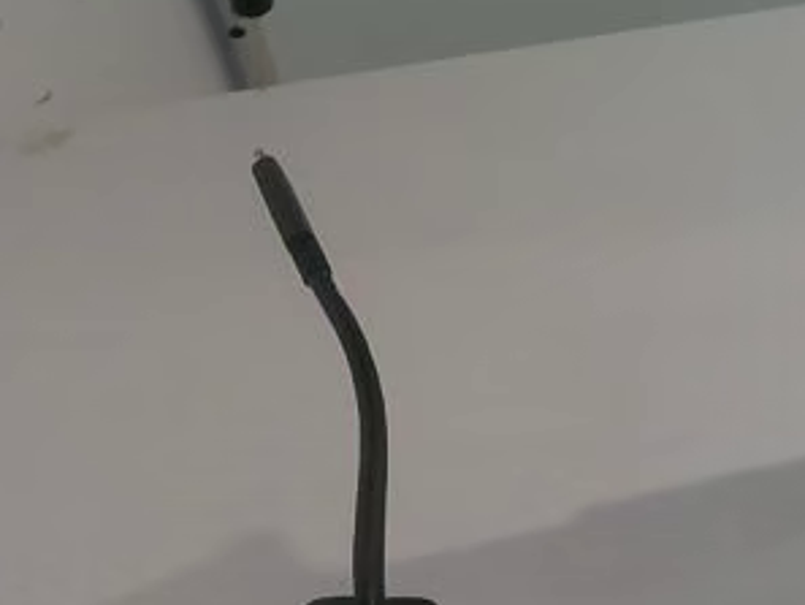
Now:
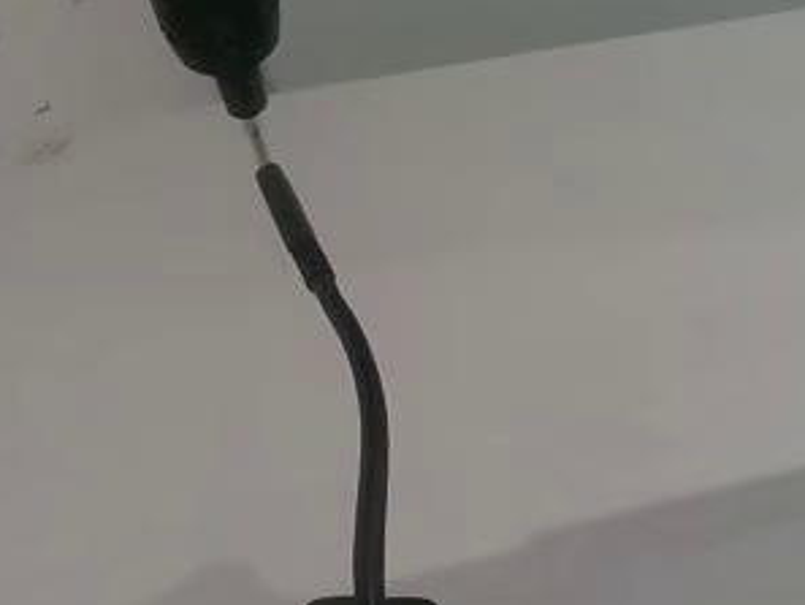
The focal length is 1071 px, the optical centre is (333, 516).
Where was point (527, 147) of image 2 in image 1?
[531, 141]
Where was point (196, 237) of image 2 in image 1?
[197, 229]
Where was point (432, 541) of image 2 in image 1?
[438, 525]
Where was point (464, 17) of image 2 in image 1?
[468, 10]
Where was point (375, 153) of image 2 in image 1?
[378, 145]
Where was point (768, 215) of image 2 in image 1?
[774, 211]
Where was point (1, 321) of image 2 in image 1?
[0, 312]
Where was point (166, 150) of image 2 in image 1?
[167, 141]
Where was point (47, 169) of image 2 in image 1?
[47, 160]
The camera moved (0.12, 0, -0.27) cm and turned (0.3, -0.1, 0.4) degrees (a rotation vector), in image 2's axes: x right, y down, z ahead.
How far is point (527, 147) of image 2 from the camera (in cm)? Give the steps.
Same point in image 1: (531, 141)
Lens distortion: small
With the camera's turn undone = (531, 141) rotated by (-0.3, 0.1, -0.4) degrees = (530, 146)
Parallax in x = 530 - 527 = 3 px, too small to triangulate
Estimated depth ~ 54.0 cm
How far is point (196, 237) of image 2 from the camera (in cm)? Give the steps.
Same point in image 1: (197, 229)
Lens distortion: small
With the camera's turn undone = (197, 229) rotated by (-0.3, 0.1, -0.4) degrees = (197, 236)
Parallax in x = 197 - 196 = 1 px, too small to triangulate
Estimated depth ~ 58.1 cm
